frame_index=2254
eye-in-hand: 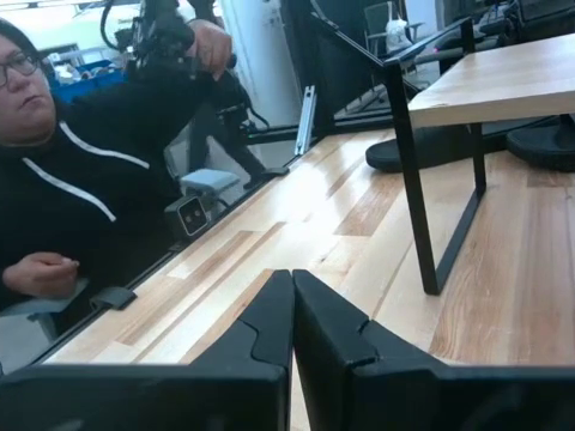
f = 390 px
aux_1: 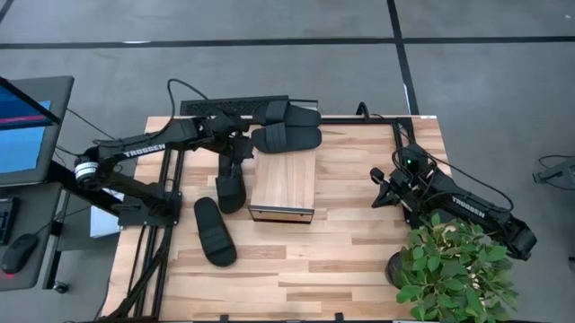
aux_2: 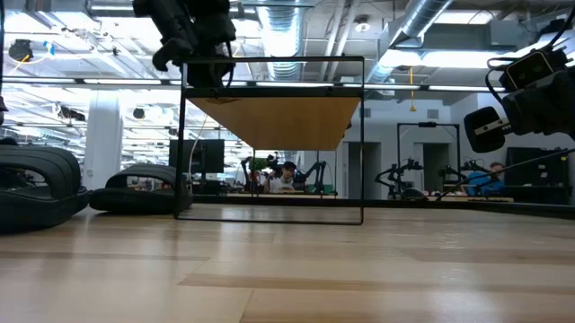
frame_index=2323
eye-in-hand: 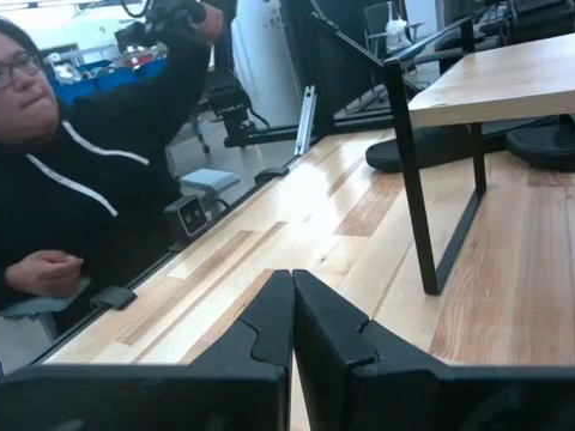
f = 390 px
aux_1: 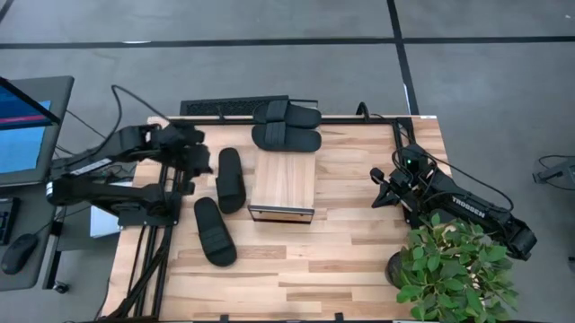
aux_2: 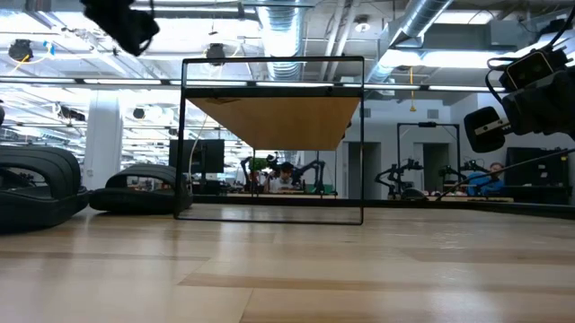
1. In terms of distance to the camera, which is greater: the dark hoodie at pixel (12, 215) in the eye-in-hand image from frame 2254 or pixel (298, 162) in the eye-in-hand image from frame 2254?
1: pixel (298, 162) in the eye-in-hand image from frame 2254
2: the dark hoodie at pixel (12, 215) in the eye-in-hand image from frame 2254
1: pixel (298, 162) in the eye-in-hand image from frame 2254
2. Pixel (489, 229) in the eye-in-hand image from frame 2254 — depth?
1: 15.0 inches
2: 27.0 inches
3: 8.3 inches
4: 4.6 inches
1: 15.0 inches
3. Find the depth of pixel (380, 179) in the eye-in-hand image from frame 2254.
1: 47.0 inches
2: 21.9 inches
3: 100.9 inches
2: 21.9 inches
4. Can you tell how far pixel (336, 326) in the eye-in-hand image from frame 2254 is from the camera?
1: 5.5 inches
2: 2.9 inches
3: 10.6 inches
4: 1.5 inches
2: 2.9 inches
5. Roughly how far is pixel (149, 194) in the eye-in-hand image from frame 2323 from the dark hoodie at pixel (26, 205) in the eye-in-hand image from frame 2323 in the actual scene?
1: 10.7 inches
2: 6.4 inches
2: 6.4 inches
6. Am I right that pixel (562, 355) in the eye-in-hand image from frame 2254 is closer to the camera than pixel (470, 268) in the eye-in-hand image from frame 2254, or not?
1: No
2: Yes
2: Yes
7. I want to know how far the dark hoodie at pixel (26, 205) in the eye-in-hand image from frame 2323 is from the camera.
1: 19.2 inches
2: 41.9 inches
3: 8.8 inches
1: 19.2 inches
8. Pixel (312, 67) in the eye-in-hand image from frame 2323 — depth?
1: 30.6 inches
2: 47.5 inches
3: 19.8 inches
1: 30.6 inches
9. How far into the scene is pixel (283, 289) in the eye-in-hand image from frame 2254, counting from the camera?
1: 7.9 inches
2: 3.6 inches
2: 3.6 inches
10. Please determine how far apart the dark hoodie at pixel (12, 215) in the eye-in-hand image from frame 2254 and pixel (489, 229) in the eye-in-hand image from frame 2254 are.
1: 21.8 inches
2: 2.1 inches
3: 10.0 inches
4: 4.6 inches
1: 21.8 inches
